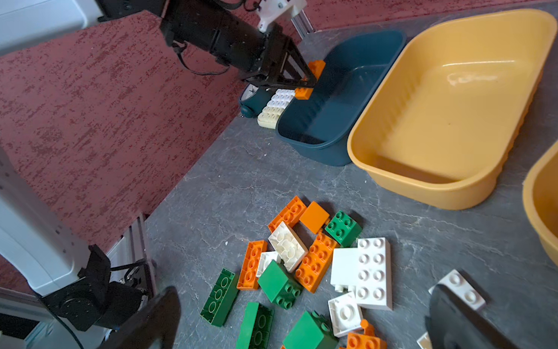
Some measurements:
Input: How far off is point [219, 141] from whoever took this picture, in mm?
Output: 714 mm.
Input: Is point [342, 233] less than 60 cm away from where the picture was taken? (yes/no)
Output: Yes.
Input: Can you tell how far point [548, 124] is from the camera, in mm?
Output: 246 mm.
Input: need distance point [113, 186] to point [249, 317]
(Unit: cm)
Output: 56.9 cm.
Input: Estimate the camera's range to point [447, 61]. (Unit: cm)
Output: 35.5 cm.
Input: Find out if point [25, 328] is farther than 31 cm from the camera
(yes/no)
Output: Yes.
